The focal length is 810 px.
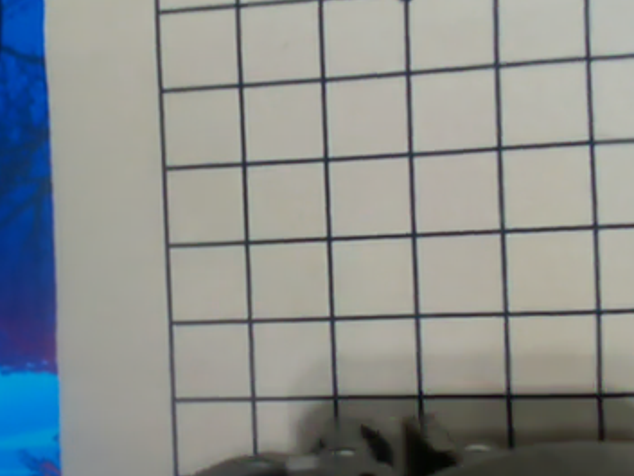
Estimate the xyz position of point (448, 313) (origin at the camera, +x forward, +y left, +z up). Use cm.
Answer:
(23.0, -3.6, -2.1)

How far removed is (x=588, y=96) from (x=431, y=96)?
0.135ft

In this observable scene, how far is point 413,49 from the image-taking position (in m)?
0.231

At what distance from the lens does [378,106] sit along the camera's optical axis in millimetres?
231

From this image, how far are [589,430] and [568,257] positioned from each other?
4.7cm

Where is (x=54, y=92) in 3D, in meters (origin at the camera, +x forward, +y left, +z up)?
(0.236, 0.078, 0.043)

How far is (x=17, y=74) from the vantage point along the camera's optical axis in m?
0.237

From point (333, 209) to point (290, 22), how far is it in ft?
0.179

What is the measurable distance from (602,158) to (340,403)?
9.8 centimetres

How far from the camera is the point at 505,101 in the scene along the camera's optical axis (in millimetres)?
230

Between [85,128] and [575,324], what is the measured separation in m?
0.150

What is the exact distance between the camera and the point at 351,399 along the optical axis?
232 mm

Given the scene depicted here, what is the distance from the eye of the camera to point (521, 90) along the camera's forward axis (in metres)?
0.229

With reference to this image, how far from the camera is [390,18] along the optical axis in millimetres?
231

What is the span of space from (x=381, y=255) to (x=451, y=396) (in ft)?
0.143

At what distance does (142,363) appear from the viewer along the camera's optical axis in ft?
0.772

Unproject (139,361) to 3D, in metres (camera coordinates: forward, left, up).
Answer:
(0.235, 0.052, -0.037)

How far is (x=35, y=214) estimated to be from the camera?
9.33 inches
